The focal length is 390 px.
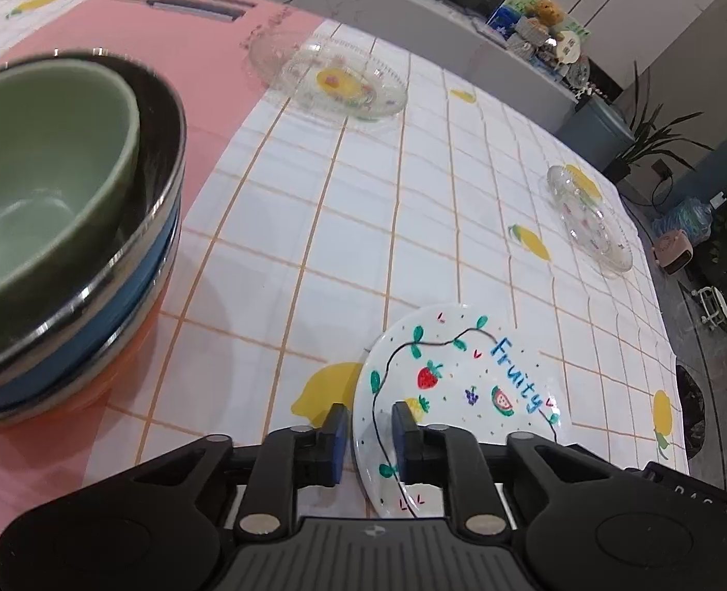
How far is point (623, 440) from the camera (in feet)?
0.80

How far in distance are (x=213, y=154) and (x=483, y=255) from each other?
7.67 inches

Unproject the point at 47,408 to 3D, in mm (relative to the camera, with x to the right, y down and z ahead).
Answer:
(-80, 26, 69)

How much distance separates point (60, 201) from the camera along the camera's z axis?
0.10 metres

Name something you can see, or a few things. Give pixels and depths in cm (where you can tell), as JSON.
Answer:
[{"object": "lemon-print tablecloth", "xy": [423, 223], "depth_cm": 25.8}, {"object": "green bowl", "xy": [36, 181]}]

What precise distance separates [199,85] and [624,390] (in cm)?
42.7

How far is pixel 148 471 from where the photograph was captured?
7.2 cm

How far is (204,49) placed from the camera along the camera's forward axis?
0.27 meters

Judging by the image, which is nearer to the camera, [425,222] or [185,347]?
[185,347]

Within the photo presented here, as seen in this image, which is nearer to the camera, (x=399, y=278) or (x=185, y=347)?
(x=185, y=347)

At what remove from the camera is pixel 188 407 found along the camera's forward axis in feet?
0.47

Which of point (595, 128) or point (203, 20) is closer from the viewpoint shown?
point (203, 20)

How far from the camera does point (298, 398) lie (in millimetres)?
164

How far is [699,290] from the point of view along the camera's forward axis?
1737 millimetres

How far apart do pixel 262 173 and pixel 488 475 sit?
0.21m

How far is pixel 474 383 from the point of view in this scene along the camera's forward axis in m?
0.20

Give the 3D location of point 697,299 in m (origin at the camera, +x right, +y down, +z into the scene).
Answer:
(2.104, -0.020, 1.755)

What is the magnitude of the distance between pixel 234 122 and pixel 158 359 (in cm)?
17.0
